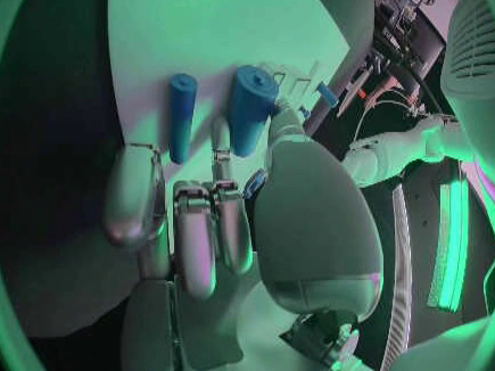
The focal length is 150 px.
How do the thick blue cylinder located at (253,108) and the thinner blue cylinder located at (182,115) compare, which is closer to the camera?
The thinner blue cylinder.
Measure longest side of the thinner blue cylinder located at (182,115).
~5.0 cm.
